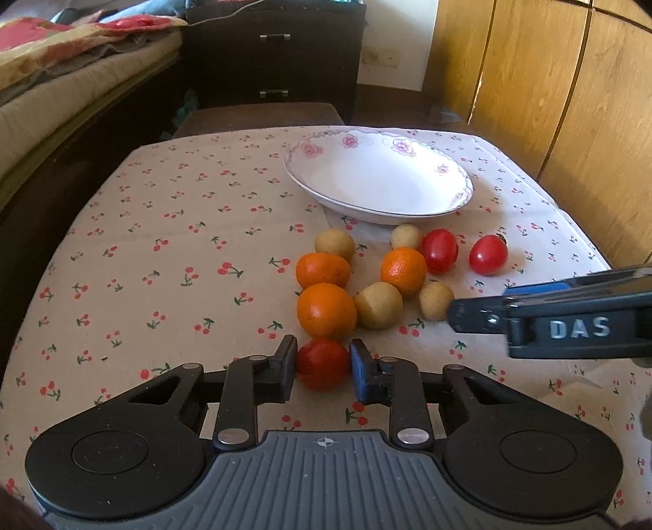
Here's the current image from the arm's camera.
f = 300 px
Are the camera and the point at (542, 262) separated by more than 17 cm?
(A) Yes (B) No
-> A
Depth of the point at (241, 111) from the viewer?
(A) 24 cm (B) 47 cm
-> B
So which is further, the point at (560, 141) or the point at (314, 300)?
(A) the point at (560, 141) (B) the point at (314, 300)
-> A
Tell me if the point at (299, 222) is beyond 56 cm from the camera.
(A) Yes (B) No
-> B
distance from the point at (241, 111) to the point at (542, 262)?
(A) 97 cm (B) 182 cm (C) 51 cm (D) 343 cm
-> C
